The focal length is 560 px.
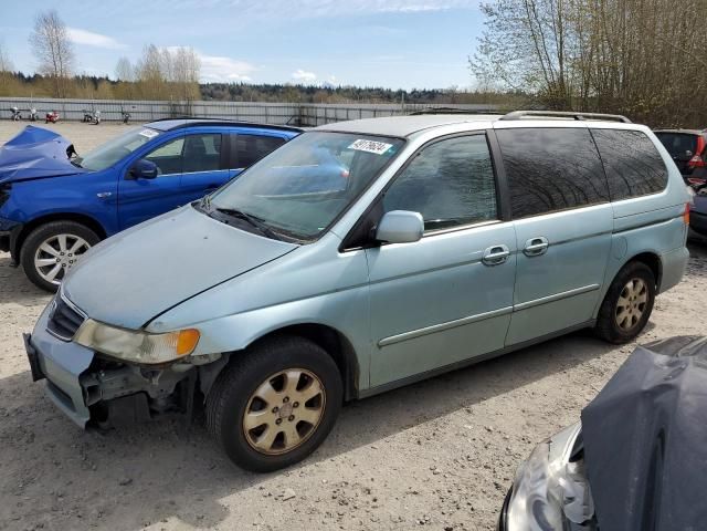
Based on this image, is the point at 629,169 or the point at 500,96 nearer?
the point at 629,169

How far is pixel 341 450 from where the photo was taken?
3.12m

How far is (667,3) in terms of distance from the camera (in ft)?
47.1

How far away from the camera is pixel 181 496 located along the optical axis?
8.95 ft

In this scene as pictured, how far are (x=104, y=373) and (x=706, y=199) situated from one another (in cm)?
789

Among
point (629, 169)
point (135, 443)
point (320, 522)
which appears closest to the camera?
point (320, 522)

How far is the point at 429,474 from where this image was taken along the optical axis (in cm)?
295

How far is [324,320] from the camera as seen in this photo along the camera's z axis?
2.82 metres

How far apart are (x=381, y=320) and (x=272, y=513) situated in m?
1.10

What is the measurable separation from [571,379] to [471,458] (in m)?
1.31

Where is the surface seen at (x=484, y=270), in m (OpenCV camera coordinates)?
(0.79, 0.03, 3.35)

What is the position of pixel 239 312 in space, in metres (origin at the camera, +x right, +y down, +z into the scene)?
(-0.54, 0.22, 2.62)

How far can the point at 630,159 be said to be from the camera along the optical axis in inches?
170

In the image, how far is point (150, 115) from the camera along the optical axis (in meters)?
51.5

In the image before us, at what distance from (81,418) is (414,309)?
178cm

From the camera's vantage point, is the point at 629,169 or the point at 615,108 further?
the point at 615,108

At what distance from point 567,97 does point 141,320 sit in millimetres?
16199

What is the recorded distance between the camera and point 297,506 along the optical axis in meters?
2.69

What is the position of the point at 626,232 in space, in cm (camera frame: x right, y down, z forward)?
(204, -24, 414)

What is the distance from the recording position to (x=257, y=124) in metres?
6.84

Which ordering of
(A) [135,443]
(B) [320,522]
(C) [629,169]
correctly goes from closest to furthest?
1. (B) [320,522]
2. (A) [135,443]
3. (C) [629,169]

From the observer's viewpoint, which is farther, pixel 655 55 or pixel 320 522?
pixel 655 55

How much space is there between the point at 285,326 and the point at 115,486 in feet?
3.86
